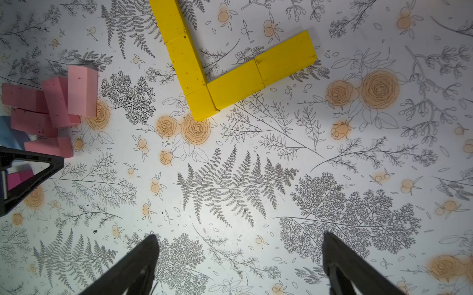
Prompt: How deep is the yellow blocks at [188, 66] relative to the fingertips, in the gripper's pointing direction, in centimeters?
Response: 15.4 cm along the approach axis.

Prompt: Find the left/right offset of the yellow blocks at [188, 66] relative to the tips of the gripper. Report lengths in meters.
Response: Should be 0.062 m to the left.

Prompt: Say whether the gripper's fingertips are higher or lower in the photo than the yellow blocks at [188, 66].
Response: The gripper's fingertips are lower in the photo.

